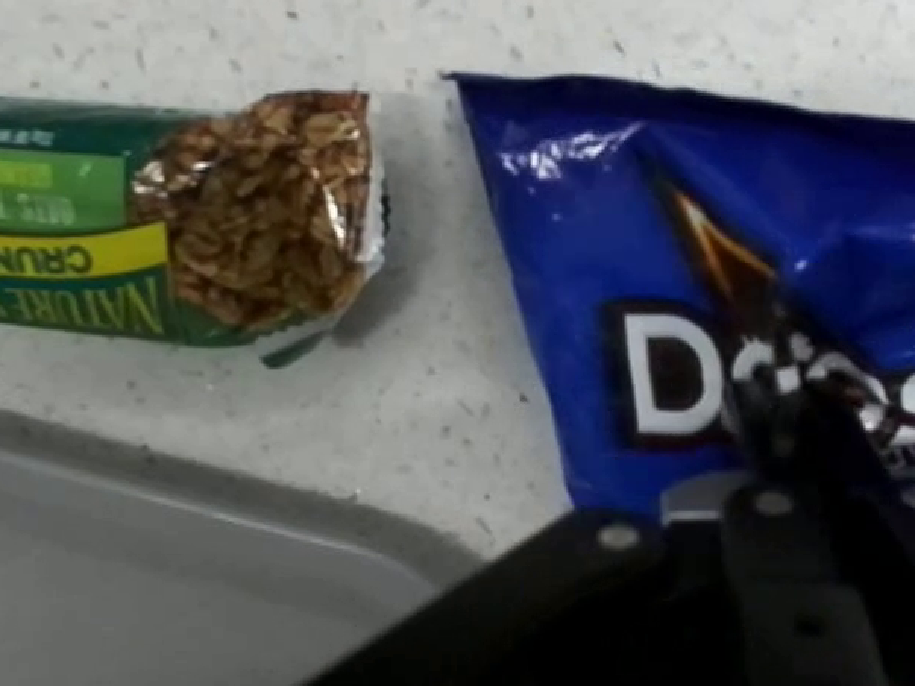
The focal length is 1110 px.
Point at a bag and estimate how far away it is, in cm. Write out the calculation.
Position in the image: (106, 220)
Edges: (18, 324), (34, 101)
Apparent size = √((34 − 18)² + (324 − 101)²) = 224 px
Real size ≈ 4.2 cm
Distance = focal length × real size / apparent size = 1110 × 4.2 / 224 = 20.8 cm
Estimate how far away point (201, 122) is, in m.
0.197
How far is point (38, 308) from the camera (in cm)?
20.7
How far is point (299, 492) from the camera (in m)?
0.241
